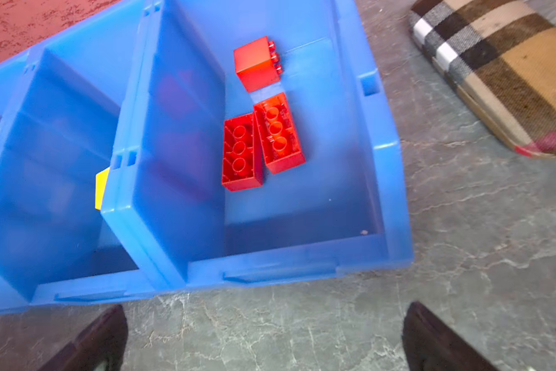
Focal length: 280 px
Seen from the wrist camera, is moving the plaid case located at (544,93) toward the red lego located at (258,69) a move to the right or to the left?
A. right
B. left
B.
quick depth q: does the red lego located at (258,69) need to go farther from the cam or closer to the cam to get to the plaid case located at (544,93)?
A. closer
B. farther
A.
